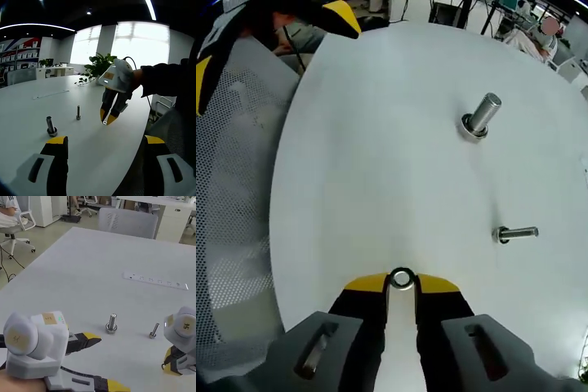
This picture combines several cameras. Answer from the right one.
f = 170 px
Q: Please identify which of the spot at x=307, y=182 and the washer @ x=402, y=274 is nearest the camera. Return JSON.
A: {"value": "washer @ x=402, y=274"}
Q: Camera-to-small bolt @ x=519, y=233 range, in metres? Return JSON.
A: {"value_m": 0.123}
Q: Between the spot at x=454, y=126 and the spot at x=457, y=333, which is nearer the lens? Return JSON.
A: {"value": "spot at x=457, y=333"}
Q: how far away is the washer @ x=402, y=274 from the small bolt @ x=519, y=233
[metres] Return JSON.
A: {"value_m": 0.111}
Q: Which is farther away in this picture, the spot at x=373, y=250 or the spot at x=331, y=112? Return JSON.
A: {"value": "spot at x=331, y=112"}
